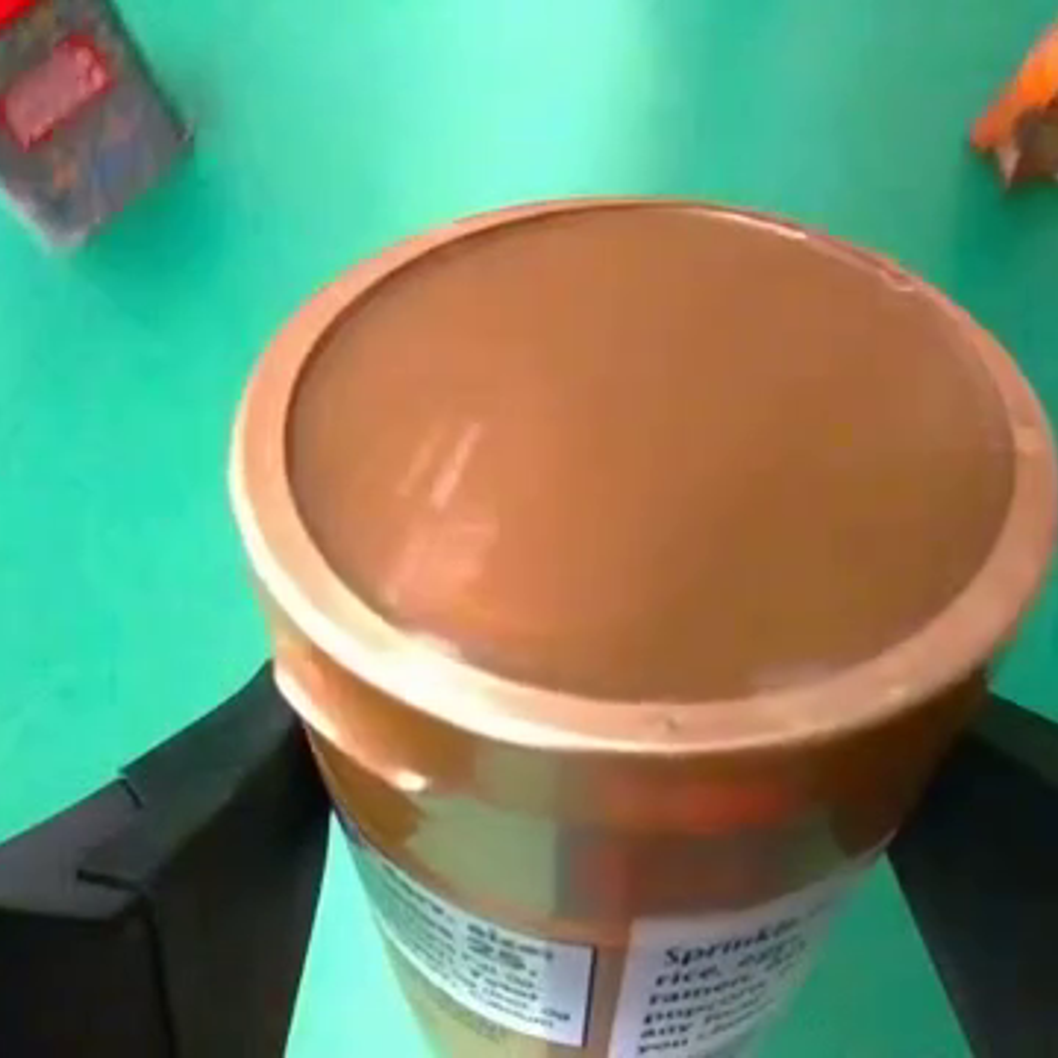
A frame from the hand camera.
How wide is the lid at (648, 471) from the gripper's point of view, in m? About 0.060 m.
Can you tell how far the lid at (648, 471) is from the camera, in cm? 7.1 cm or so.
